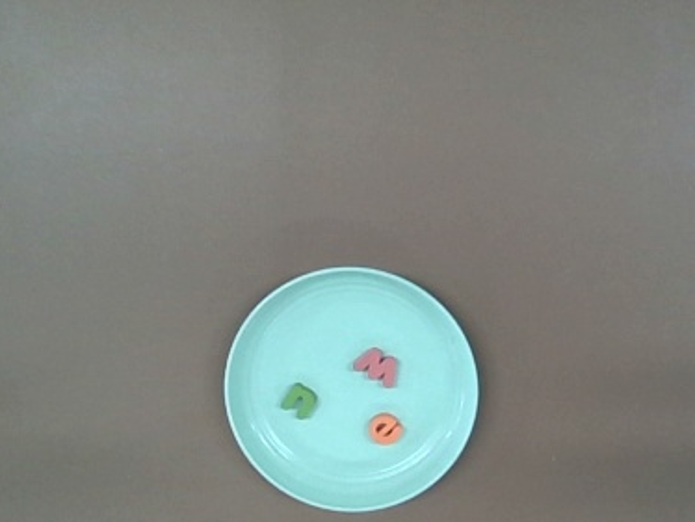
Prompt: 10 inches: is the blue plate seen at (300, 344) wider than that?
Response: No.

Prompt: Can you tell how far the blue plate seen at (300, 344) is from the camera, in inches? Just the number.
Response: 22.7

